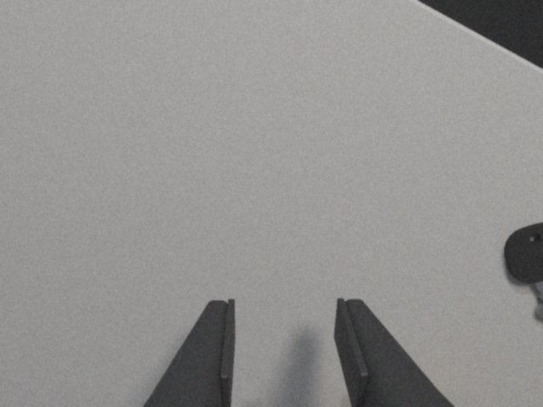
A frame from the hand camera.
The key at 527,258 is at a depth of 15.9 centimeters.
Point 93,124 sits 14.8 centimeters from the camera.
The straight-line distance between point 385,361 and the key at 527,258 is 8.9 centimeters.
